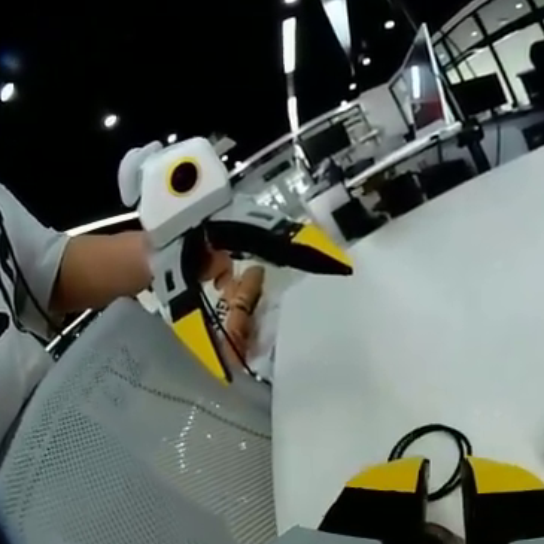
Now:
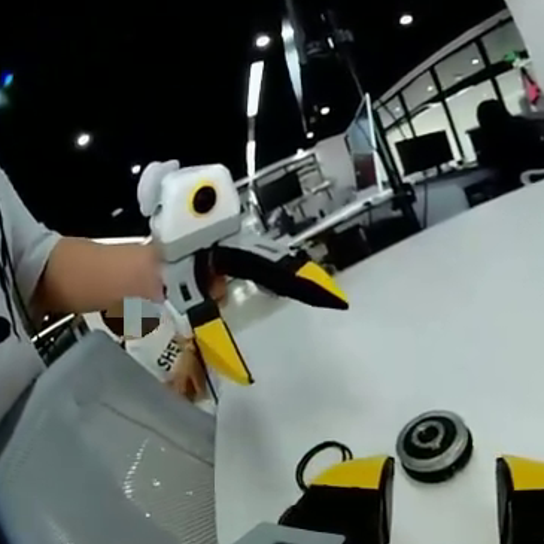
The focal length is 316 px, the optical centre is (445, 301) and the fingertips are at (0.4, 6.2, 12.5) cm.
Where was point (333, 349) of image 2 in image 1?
[385, 307]
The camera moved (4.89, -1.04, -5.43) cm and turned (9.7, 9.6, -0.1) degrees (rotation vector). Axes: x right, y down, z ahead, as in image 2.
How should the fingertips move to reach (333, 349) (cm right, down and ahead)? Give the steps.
Same point in image 1: (385, 307)
Lens distortion: too large to triangulate
Depth ≈ 33.3 cm
Right of the camera ≈ -12.5 cm
Down from the camera ≈ 5.4 cm
From the fingertips = (right, down, depth) - fingertips = (-12.5, 5.4, 33.3) - (0.4, 6.2, 12.5) = (-12.9, -0.8, 20.8) cm
Between the fingers? no
